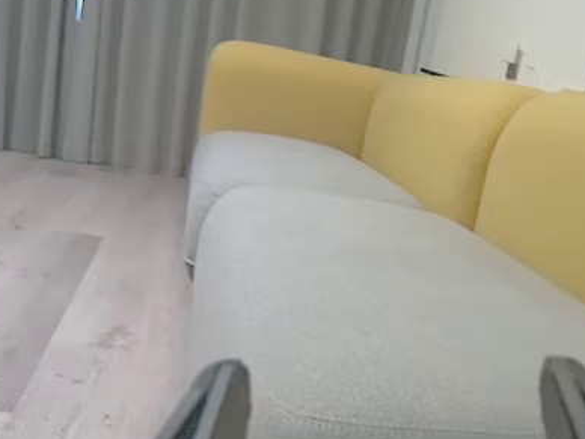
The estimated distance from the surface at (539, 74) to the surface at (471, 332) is 63.6 inches.
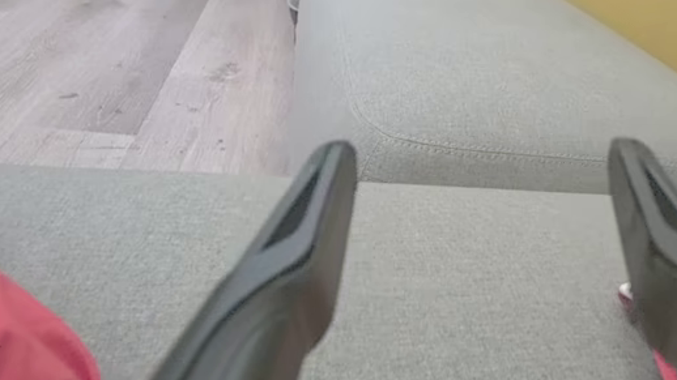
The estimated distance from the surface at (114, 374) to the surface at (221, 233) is 4.1 inches.
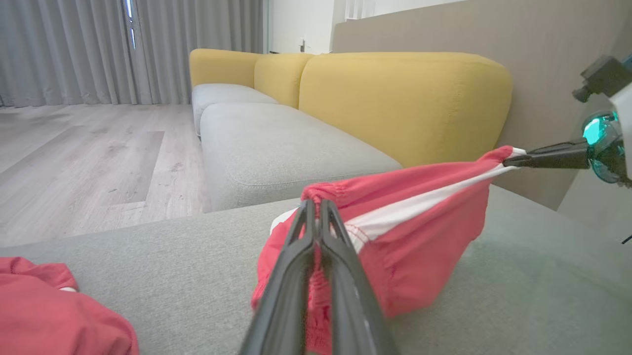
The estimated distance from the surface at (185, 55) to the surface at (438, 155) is 129.3 inches.
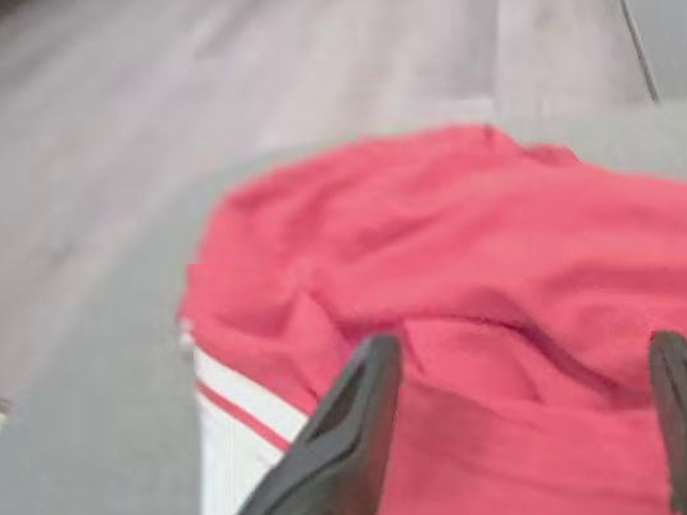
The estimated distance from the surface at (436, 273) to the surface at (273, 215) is 4.0 inches.
